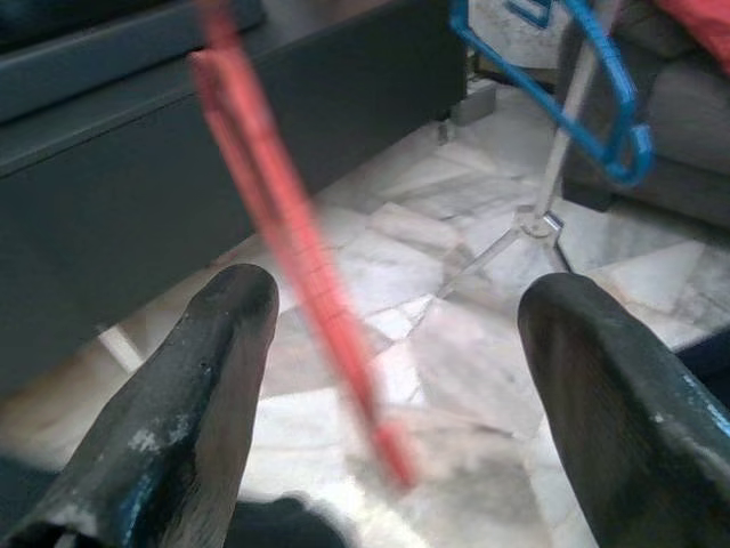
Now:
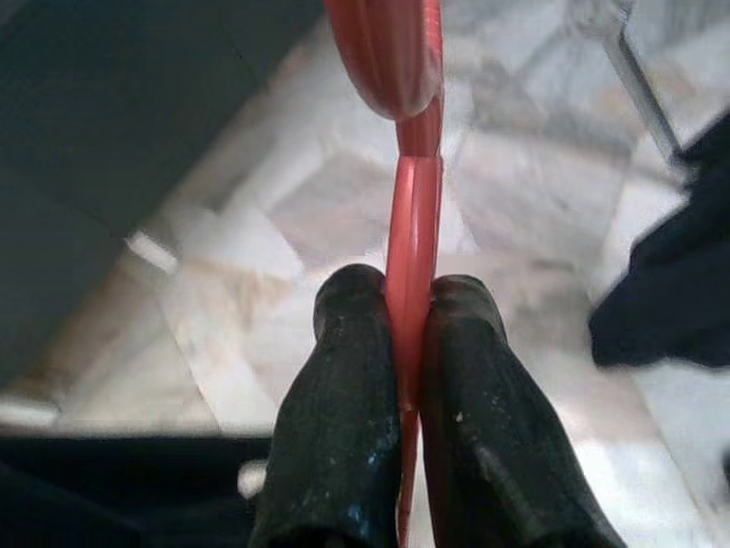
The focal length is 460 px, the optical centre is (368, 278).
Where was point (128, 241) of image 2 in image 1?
[102, 331]
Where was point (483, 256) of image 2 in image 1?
[430, 412]
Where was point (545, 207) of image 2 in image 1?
[493, 376]
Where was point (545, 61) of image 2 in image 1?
[507, 255]
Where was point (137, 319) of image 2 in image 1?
[81, 412]
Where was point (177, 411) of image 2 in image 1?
hidden
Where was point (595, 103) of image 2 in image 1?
hidden
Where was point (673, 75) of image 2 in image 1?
[609, 286]
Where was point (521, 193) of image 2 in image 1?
[473, 360]
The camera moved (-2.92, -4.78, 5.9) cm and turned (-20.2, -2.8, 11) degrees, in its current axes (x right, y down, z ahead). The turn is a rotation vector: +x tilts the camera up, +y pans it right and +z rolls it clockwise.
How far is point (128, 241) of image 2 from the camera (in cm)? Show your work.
Match in image 1: (102, 331)
Lens distortion: small
Without the rotation = (102, 331) rotated by (20.2, 2.8, -11) degrees = (130, 216)
Shift in y = 216 − 241 = -25 px
Pixels from centre = 216 − 278 = -62 px
Depth = (focal length × move down − pixels from centre × move ahead) ÷ shift = (460 × (-4.78) − (-62) × 5.9) ÷ (-25) = (-2198.8 − (-365.8)) ÷ (-25) = -1833 ÷ (-25) = 73.3 cm
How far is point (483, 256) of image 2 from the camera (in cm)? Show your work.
Match in image 1: (430, 412)
Lens distortion: small
Without the rotation = (430, 412) rotated by (20.2, 2.8, -11) degrees = (459, 232)
Shift in x = 459 − 483 = -24 px
Pixels from centre = 459 − 368 = 91 px
Depth = (focal length × move right − pixels from centre × move ahead) ÷ shift = (460 × (-2.92) − 91 × 5.9) ÷ (-24) = (-1343.2 − 536.9) ÷ (-24) = -1880.1 ÷ (-24) = 78.3 cm
